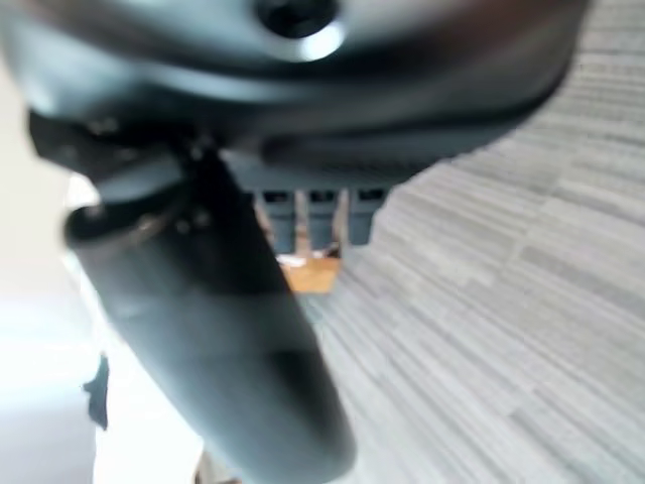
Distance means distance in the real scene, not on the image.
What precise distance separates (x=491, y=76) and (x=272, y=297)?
63 mm

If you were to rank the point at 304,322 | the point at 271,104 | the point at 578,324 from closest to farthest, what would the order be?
the point at 271,104 < the point at 304,322 < the point at 578,324

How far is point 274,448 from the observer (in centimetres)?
7.7

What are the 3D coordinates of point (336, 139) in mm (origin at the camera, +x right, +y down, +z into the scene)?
(3, -25, 67)

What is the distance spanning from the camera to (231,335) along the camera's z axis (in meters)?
0.068

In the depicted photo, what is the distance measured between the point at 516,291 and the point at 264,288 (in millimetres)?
781

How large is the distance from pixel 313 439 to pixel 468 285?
0.803 metres

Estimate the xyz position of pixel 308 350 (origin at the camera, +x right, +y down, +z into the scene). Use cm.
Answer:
(-0.3, 2.6, 8.1)

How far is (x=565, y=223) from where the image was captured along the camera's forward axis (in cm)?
63.6

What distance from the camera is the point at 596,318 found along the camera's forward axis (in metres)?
0.585

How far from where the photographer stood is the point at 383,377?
980 mm

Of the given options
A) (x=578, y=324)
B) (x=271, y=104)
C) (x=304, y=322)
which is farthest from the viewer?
(x=578, y=324)

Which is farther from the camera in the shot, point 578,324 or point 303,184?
point 578,324

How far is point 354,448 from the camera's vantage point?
90mm

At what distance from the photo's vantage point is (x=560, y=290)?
24.96 inches

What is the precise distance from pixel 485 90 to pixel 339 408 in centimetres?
8.5

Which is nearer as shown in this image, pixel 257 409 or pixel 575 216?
pixel 257 409

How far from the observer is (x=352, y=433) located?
9.0 centimetres

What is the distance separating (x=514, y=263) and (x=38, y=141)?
2.691ft

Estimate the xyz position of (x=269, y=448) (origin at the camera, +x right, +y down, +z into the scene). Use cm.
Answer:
(-1.3, 4.9, 7.7)

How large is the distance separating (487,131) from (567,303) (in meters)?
0.740

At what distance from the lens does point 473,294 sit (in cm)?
77.5
